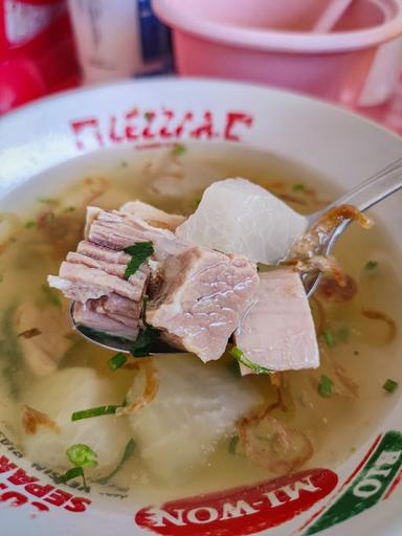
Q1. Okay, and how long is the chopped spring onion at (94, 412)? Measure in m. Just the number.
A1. 0.014

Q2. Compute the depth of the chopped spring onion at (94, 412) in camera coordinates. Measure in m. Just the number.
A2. 0.239

